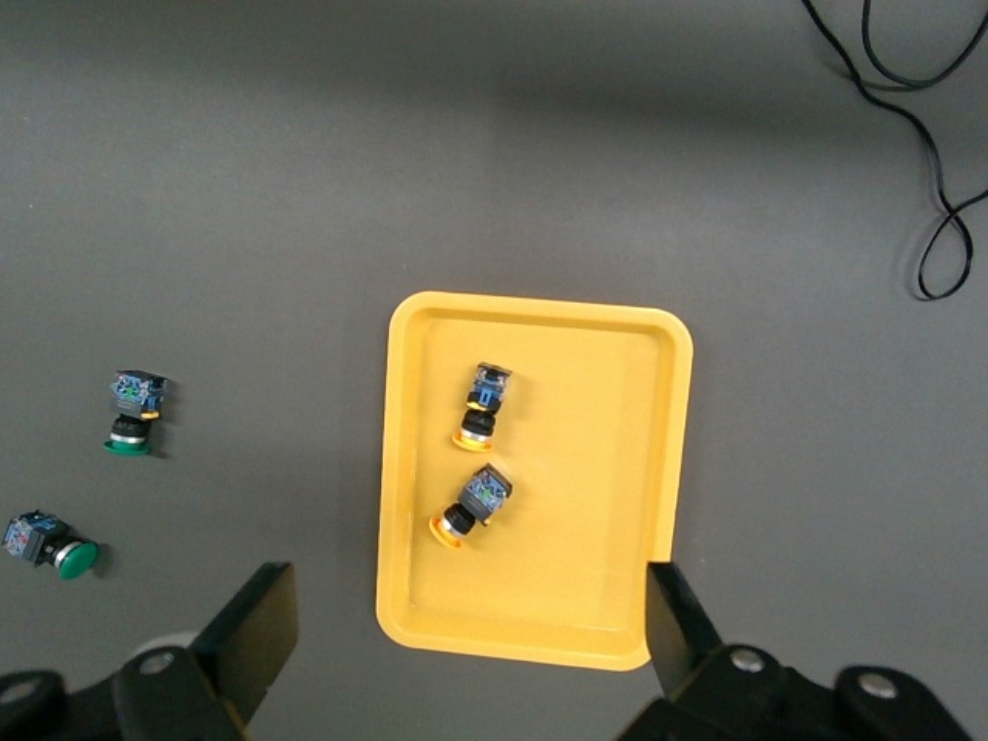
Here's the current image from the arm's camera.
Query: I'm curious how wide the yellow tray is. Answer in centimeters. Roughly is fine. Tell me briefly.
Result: 26 cm
